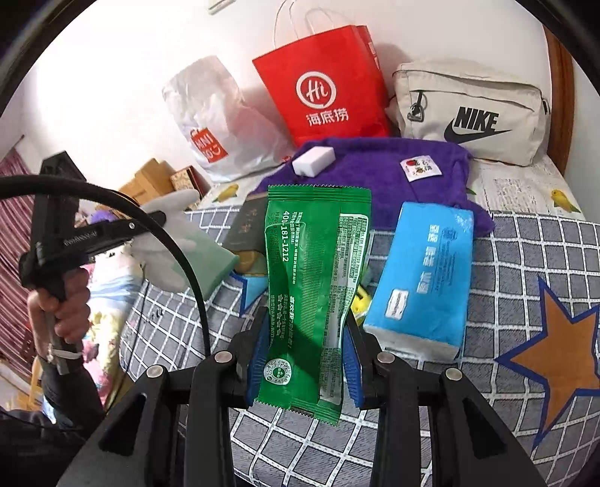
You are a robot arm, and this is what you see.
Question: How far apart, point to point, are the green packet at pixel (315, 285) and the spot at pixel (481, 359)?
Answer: 194mm

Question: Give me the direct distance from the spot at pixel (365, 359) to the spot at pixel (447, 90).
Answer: 455mm

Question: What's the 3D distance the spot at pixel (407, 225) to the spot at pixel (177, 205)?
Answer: 242mm

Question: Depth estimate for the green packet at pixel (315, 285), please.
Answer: 107mm

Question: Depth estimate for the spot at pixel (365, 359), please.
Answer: 76mm

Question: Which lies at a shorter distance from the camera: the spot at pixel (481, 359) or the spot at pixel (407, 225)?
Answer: the spot at pixel (481, 359)

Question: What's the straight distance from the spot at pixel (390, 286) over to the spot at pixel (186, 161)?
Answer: 956mm

